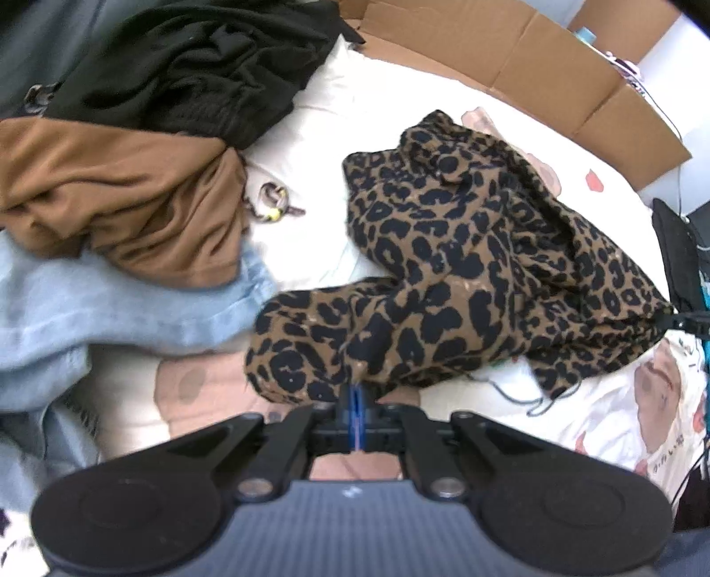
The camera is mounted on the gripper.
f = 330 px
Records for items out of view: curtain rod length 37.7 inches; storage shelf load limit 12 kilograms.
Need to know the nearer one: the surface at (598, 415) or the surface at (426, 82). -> surface at (598, 415)
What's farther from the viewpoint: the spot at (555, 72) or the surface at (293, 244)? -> spot at (555, 72)
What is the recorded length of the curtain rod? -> The recorded length of the curtain rod is 37.7 inches.
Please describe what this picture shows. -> The picture shows a gripper in front of a leopard-print cloth lying on a pale patterned covering, with folded black, brown and light blue fabrics to the left and cardboard behind.
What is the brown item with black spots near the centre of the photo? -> A leopard-print piece of fabric or clothing
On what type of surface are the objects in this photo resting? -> They are resting on a pale fabric covering with a printed pattern.
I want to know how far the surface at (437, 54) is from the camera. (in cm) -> 48.3
